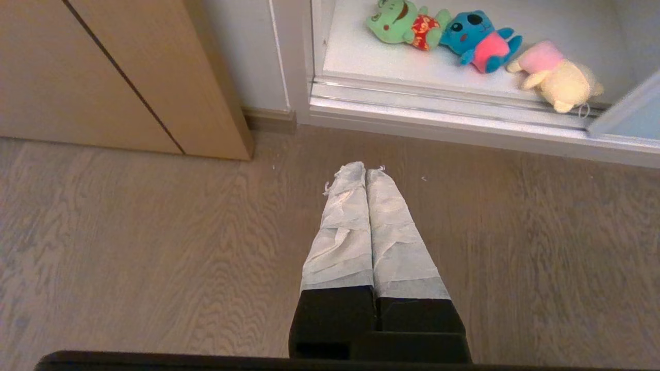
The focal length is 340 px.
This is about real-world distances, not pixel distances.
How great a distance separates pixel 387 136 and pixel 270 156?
307mm

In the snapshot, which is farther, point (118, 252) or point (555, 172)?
point (555, 172)

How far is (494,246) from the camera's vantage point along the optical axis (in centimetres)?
76.0

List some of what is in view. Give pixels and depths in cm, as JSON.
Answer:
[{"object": "floor", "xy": [154, 247], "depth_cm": 74.5}]

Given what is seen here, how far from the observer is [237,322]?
2.252 ft

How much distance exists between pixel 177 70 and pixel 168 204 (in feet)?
1.207

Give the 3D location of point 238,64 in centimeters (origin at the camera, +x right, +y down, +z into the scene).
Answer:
(-18.7, -26.0, 68.0)

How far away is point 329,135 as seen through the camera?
873 millimetres

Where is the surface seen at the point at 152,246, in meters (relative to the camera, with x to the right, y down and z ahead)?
(-0.398, 0.121, 0.748)

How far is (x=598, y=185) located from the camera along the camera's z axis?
82.7 cm

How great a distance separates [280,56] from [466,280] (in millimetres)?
611

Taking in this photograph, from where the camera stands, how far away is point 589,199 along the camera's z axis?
81.1cm

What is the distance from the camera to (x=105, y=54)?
50.8 cm

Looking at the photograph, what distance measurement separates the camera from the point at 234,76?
0.713 meters

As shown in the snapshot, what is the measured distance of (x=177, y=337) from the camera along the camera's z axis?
67.5 centimetres

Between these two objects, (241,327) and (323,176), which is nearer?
(241,327)

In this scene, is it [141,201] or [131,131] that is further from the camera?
[141,201]

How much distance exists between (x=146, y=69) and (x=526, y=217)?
844 millimetres
